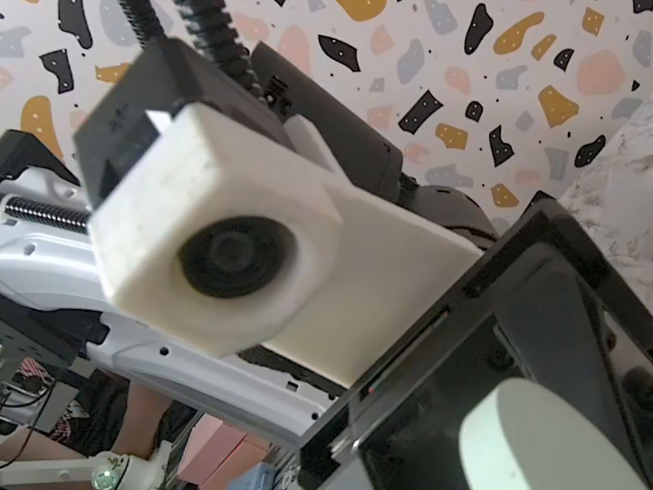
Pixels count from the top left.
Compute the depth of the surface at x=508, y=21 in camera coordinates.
~693mm.

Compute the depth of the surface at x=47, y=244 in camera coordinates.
~365mm.

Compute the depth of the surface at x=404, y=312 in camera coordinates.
~158mm.

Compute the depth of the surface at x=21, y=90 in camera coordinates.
~740mm.

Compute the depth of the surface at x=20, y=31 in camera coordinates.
~719mm.

